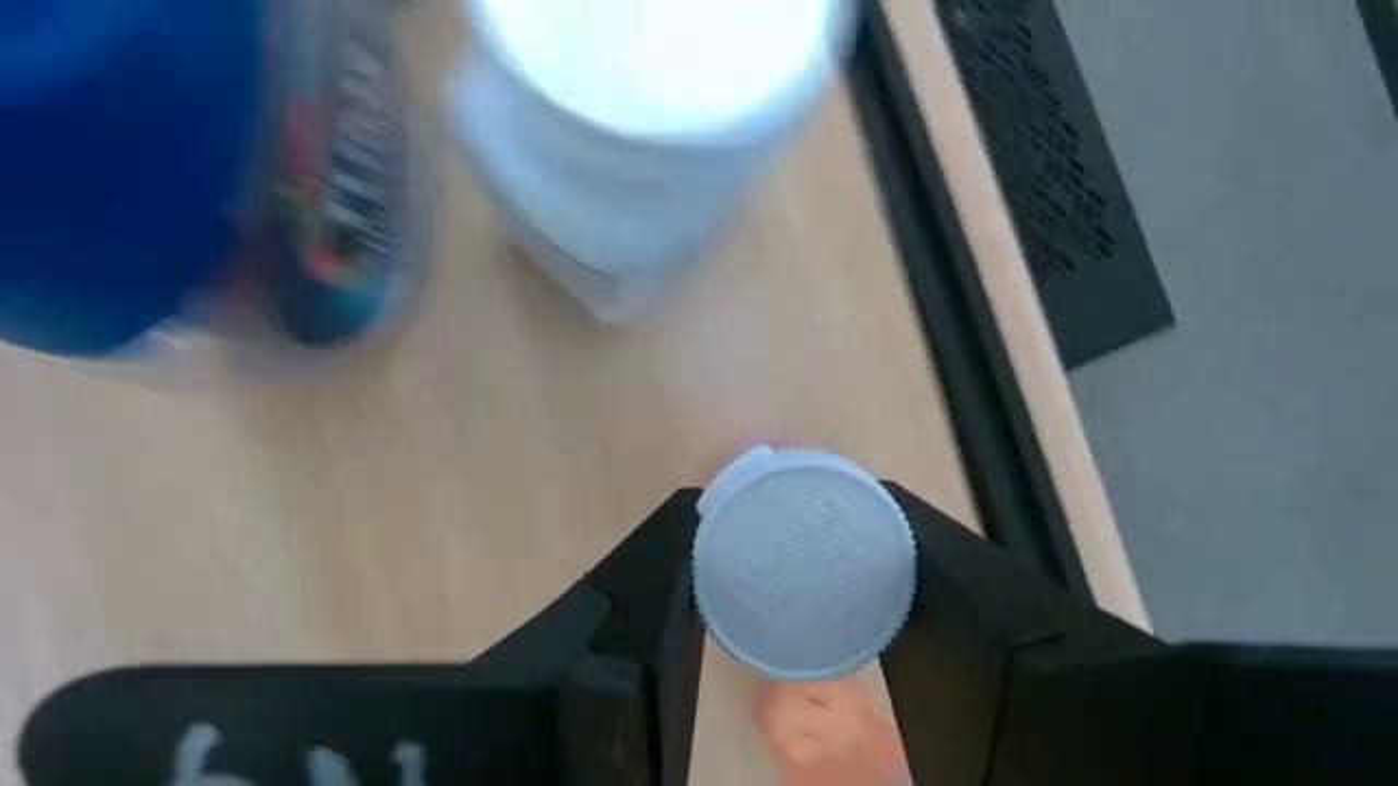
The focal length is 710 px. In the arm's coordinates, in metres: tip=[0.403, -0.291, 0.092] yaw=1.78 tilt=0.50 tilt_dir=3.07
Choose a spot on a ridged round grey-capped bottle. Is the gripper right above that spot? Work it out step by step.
Ridged round grey-capped bottle: pixel (802, 566)
Spot straight below the gripper: (773, 515)
Gap right in the image ≈ -0.003 m
Gap up in the image ≈ -0.004 m
Image right, in the arm's axes = (cos(yaw), sin(yaw)) = (cos(1.78), sin(1.78)) = (-0.208, 0.978)
Image up, in the arm's axes = (-sin(yaw), cos(yaw)) = (-0.978, -0.208)
Move = gap right × image right + gap up × image up = -0.003 × (-0.208, 0.978) + (-0.004) × (-0.978, -0.208) = (0.005, -0.002) m
Goal = tip + move = (0.403, -0.291) + (0.005, -0.002) = (0.408, -0.293) m
Distance to move = √(0.005² + (-0.002)²) = 0.005 m
Lined up (within 0.02 m)? 0.005 < 0.02, so yes
